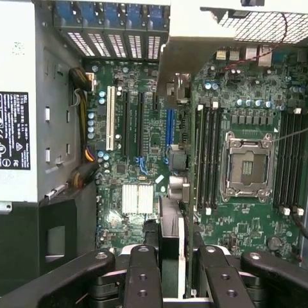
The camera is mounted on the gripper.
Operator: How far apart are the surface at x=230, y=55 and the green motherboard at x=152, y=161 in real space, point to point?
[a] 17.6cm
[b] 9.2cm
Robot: a
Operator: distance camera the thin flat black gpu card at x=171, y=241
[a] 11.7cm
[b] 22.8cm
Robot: a
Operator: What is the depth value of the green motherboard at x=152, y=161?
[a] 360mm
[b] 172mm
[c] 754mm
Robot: a
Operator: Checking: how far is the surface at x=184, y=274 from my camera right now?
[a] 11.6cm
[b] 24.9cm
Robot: a
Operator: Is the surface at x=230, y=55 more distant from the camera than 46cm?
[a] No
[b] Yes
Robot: a
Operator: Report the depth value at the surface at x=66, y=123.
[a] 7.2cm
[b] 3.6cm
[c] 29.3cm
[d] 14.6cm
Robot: c
